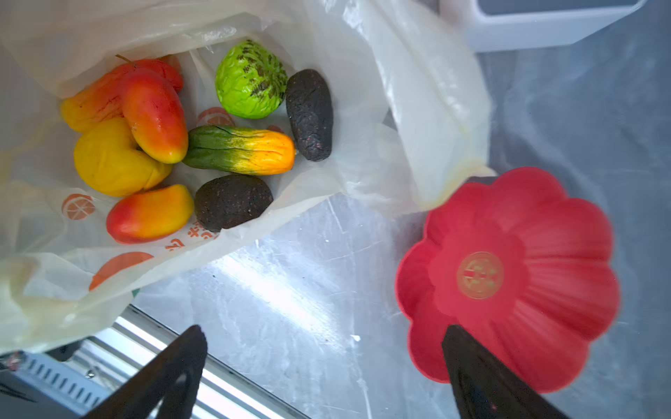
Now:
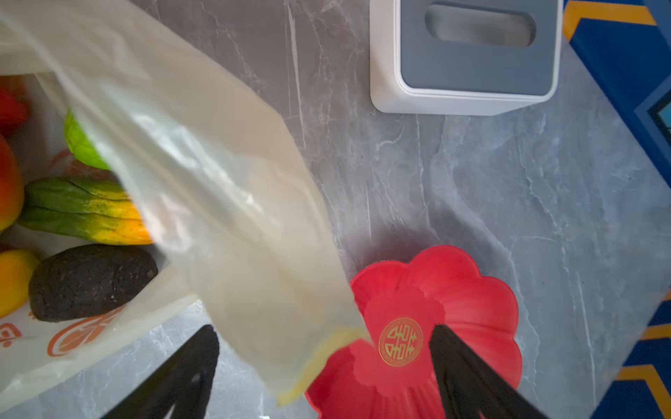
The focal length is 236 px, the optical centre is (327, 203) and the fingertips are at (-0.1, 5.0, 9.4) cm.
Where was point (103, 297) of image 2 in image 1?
[244, 209]
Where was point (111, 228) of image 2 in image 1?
[247, 158]
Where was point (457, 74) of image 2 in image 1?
out of view
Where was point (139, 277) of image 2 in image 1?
[264, 198]
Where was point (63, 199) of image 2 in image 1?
[214, 139]
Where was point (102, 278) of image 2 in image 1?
[243, 195]
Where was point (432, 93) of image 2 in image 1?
[509, 18]
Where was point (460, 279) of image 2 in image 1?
[543, 206]
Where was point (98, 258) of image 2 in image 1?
[239, 181]
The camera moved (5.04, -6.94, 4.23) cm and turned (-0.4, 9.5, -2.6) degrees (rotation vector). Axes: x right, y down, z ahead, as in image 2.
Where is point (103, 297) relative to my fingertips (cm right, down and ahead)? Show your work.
In image 1: (244, 209)
Lens distortion: small
With the camera's turn undone = (244, 209) rotated by (0.4, -9.5, 2.6) degrees = (197, 203)
Shift in x = 197 - 103 = 94 px
Pixels from centre = 197 - 327 = -130 px
Depth = (focal length * move right - pixels from centre * move ahead) / shift = (236 * 5.04 - (-130) * 4.23) / 94 = (1189.44 - (-549.9)) / 94 = 1739.34 / 94 = 18.5 cm
Right of the camera ~ -17.6 cm
Down from the camera ~ 7.0 cm
From the fingertips = (right, down, depth) - fingertips = (-17.6, 7.0, 18.5) - (-0.1, 5.0, 9.4) = (-17.5, 2.0, 9.1) cm
Between the fingers? no
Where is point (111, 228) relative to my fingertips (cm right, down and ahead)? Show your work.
In image 1: (247, 158)
Lens distortion: small
With the camera's turn undone = (247, 158) rotated by (0.4, -9.5, 2.6) degrees = (203, 148)
Shift in x = 203 - 111 = 92 px
Pixels from centre = 203 - 327 = -124 px
Depth = (focal length * move right - pixels from centre * move ahead) / shift = (236 * 5.04 - (-124) * 4.23) / 92 = (1189.44 - (-524.52)) / 92 = 1713.96 / 92 = 18.6 cm
Right of the camera = (x - centre x) * depth / focal length = (111 - 327) * 18.6 / 236 = -17.0 cm
Down from the camera = (y - centre y) * depth / focal length = (228 - 203) * 18.6 / 236 = 2.0 cm
From the fingertips = (right, down, depth) - fingertips = (-17.0, 2.0, 18.6) - (-0.1, 5.0, 9.4) = (-16.9, -3.0, 9.2) cm
Between the fingers? no
